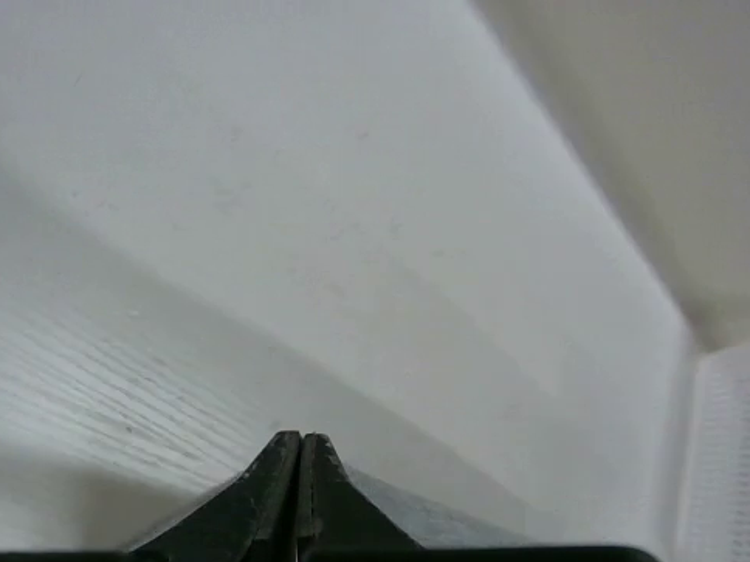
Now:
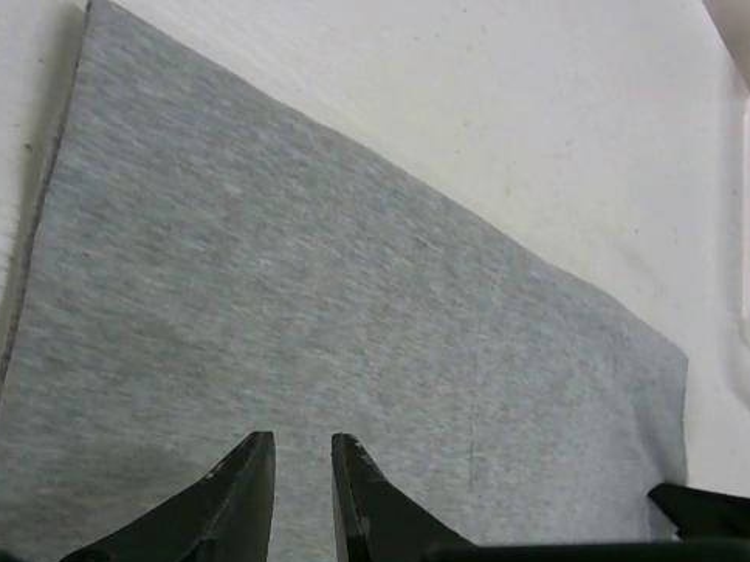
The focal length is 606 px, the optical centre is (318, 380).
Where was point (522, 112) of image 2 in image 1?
[476, 386]
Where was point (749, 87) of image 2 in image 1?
[703, 352]
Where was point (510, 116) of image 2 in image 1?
[464, 391]
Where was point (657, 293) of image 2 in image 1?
[583, 525]
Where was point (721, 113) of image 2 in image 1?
[673, 375]
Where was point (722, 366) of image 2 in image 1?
out of view
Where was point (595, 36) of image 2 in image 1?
[553, 324]
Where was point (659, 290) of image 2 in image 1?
[585, 523]
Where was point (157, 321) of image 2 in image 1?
hidden
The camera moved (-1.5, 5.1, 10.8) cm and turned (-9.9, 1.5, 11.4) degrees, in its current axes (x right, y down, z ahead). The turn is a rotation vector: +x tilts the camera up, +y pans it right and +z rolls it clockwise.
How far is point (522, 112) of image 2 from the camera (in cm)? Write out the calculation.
Same point in image 1: (476, 386)
Lens distortion: small
With the camera's turn undone = (476, 386) rotated by (9.9, -1.5, -11.4) degrees = (449, 251)
Shift in y = 251 - 112 = 139 px
Pixels from centre = 251 - 380 = -129 px
Depth = (focal length * move down - pixels from centre * move ahead) / shift = (606 * 5.1 - (-129) * 10.8) / 139 = (3090.6 - (-1393.2)) / 139 = 4483.8 / 139 = 32.3 cm
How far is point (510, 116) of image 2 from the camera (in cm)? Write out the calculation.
Same point in image 1: (464, 391)
Lens distortion: small
With the camera's turn undone = (464, 391) rotated by (9.9, -1.5, -11.4) degrees = (438, 258)
Shift in y = 258 - 116 = 142 px
Pixels from centre = 258 - 380 = -122 px
Depth = (focal length * move down - pixels from centre * move ahead) / shift = (606 * 5.1 - (-122) * 10.8) / 142 = (3090.6 - (-1317.6)) / 142 = 4408.2 / 142 = 31.0 cm
